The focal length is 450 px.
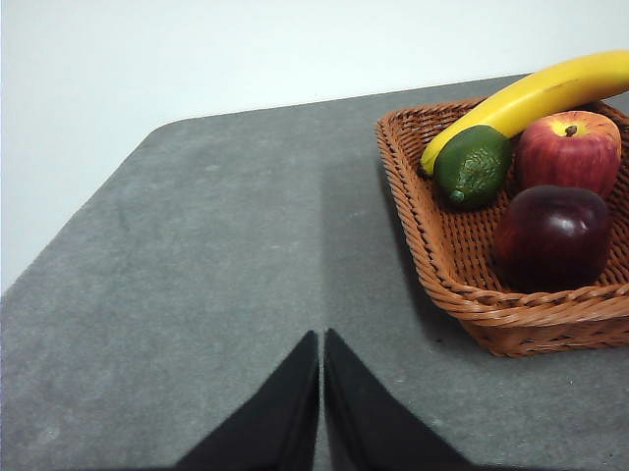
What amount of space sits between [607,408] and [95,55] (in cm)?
74.5

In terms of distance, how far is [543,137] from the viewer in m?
0.31

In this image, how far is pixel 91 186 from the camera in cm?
77.8

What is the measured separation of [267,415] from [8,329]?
340 mm

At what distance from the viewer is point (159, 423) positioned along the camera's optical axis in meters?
0.25

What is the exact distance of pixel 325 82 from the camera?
68.9 centimetres

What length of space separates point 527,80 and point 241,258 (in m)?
0.29

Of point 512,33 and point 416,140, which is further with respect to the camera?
point 512,33

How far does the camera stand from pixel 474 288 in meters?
0.21

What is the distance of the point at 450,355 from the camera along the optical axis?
0.851 ft

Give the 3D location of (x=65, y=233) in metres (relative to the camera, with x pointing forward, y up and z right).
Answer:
(0.449, 0.003, -0.257)

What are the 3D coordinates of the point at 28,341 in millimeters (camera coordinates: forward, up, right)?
(319, -76, -209)

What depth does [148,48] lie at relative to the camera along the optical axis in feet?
2.18

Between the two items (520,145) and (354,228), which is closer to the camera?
(520,145)

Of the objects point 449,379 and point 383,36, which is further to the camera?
point 383,36

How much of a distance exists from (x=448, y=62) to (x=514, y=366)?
0.55 meters

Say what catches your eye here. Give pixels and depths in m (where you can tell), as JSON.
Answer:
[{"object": "banana", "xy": [531, 97], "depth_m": 0.381}, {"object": "red-and-yellow apple", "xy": [571, 148], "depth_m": 0.300}, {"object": "plum", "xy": [551, 236], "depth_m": 0.243}, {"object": "green fruit", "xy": [474, 165], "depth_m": 0.335}, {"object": "wicker basket", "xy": [461, 285]}]

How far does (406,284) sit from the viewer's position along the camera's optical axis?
316mm
